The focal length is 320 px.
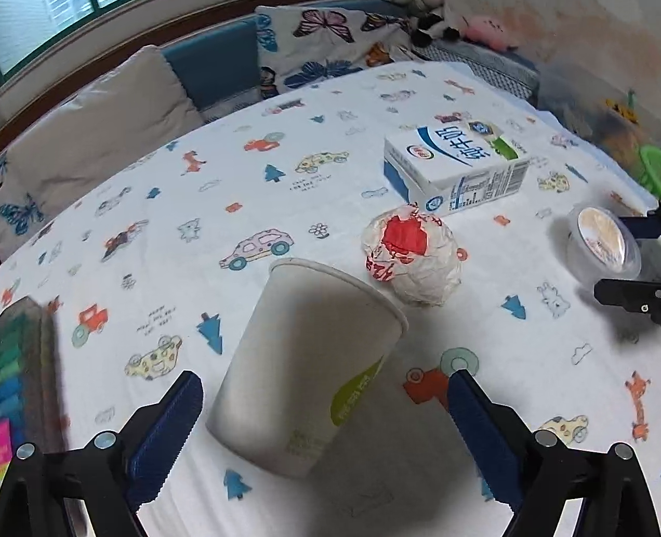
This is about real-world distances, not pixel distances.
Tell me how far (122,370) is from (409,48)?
1.34 m

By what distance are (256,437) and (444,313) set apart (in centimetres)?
12.9

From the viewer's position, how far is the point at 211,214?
0.26 meters

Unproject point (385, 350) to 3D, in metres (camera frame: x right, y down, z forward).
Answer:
(0.024, 0.035, 0.132)

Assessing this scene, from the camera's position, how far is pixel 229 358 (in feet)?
0.59

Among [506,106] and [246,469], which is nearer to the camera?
[246,469]

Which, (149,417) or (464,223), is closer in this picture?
(149,417)

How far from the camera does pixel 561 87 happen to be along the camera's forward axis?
0.61 m

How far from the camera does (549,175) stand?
0.26m

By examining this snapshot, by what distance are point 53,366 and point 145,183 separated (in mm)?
220

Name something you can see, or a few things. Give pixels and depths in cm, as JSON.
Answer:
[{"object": "milk carton", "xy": [455, 169], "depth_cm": 20.0}, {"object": "crumpled wrapper", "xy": [408, 260], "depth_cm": 16.2}, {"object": "white paper cup", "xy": [308, 368], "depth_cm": 11.7}]

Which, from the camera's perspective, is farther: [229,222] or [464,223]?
[229,222]

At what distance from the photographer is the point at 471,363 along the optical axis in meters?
0.16

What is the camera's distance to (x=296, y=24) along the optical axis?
830 millimetres

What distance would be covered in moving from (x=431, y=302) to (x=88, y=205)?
0.40 metres

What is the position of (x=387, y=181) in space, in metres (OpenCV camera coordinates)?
(0.048, -0.073, 0.260)

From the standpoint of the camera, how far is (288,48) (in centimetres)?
86.0

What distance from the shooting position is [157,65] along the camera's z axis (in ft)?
2.37
